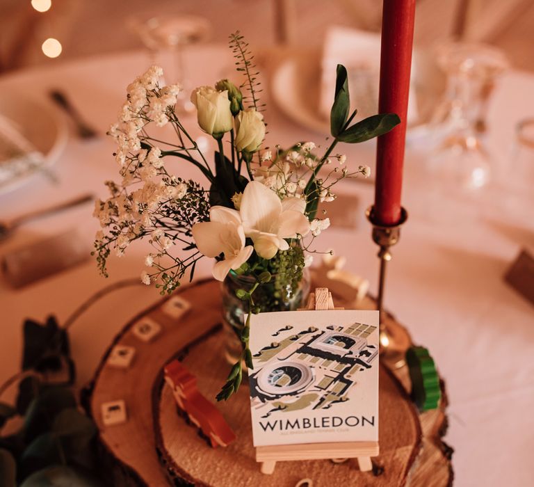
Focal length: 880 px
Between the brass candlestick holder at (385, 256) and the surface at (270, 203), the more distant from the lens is the brass candlestick holder at (385, 256).
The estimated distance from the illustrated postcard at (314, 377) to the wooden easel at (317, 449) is 6.1 centimeters.
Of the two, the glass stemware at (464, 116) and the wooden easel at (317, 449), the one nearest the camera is the wooden easel.
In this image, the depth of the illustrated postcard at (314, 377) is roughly 62.6 centimeters.
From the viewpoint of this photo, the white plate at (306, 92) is 114.0 centimeters away.
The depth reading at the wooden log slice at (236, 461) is 67.9 centimeters.
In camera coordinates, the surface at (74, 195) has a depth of 101.3 centimeters.
